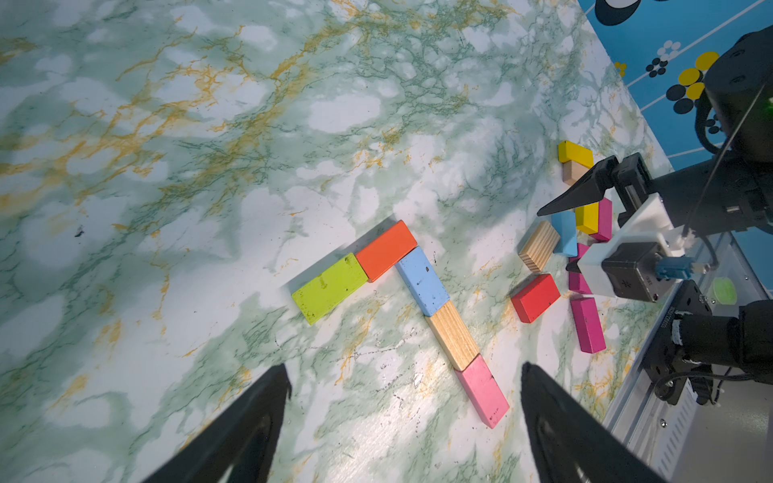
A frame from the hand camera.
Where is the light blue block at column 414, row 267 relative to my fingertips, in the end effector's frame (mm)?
right by 16 mm, down by 67 mm, forward by 161 mm
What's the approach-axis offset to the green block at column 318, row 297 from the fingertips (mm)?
117 mm
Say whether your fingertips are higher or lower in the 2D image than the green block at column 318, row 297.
lower
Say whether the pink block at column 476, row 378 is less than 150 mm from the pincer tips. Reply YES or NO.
NO
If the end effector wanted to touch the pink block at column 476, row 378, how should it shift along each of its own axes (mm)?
right by 77 mm, down by 159 mm, forward by 114 mm
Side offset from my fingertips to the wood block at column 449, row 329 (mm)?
right by 50 mm
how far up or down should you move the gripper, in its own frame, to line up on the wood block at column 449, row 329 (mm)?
down by 119 mm
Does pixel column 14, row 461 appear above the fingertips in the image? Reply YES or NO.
NO
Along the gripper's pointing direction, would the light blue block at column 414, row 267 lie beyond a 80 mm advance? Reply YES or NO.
YES
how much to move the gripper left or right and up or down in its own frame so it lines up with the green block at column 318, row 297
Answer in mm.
left by 68 mm, down by 66 mm
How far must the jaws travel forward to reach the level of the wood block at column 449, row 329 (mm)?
135 mm
